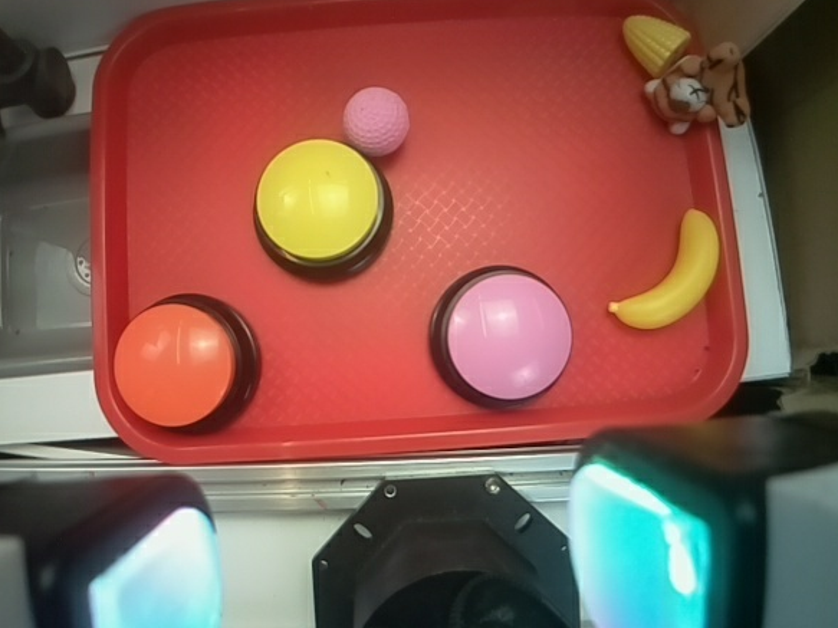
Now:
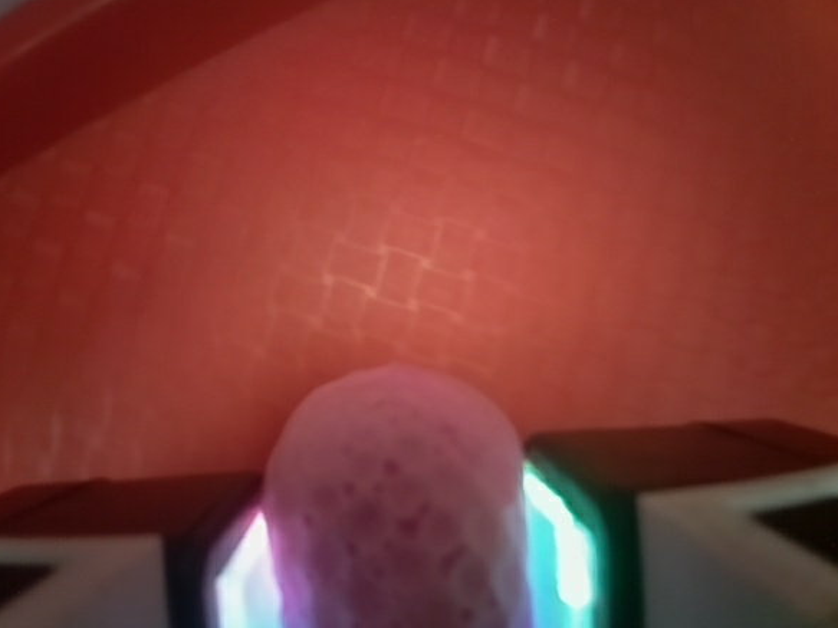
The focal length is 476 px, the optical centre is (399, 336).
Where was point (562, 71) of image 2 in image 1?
[496, 62]
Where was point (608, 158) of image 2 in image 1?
[498, 91]
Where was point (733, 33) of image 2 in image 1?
[563, 71]
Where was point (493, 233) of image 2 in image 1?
[453, 97]
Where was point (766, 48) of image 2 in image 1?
[574, 79]
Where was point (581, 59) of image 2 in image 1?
[503, 61]
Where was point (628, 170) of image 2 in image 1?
[503, 97]
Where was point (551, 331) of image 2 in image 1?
[458, 130]
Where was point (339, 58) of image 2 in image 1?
[432, 35]
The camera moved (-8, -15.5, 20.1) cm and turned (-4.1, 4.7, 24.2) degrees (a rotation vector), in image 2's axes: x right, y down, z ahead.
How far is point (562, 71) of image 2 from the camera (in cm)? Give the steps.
Same point in image 1: (496, 62)
Lens distortion: too large to triangulate
Estimated depth ~ 9.9 cm
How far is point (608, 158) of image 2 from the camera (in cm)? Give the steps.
Same point in image 1: (498, 91)
Lens distortion: small
With the camera's turn undone = (498, 91) rotated by (4.1, -4.7, -24.2) degrees = (342, 36)
Shift in x = 342 - 608 = -266 px
Pixels from centre = 342 - 399 = -57 px
Depth = (focal length * move right - pixels from centre * move ahead) / shift = (476 * (-8) - (-57) * 20.1) / (-266) = (-3808 - (-1145.7)) / (-266) = -2662.3 / (-266) = 10.0 cm
